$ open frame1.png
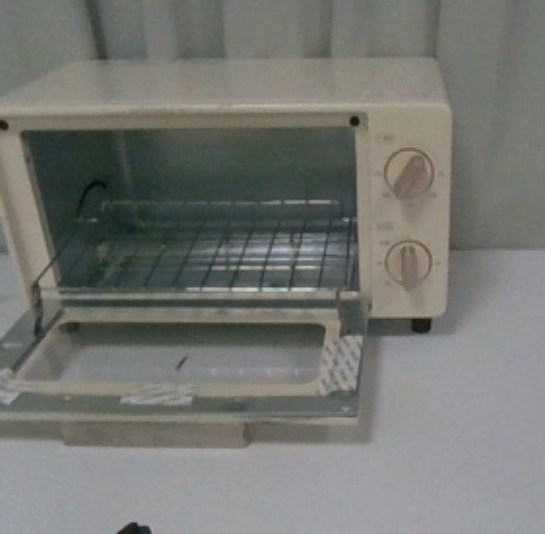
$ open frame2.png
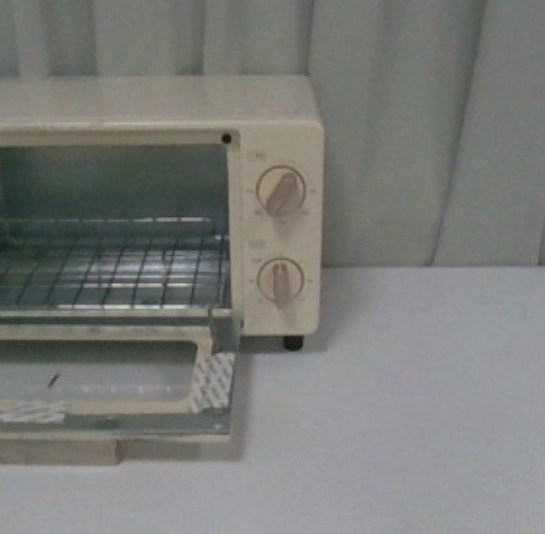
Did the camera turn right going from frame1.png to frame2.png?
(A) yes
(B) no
A

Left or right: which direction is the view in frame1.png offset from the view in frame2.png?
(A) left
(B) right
A

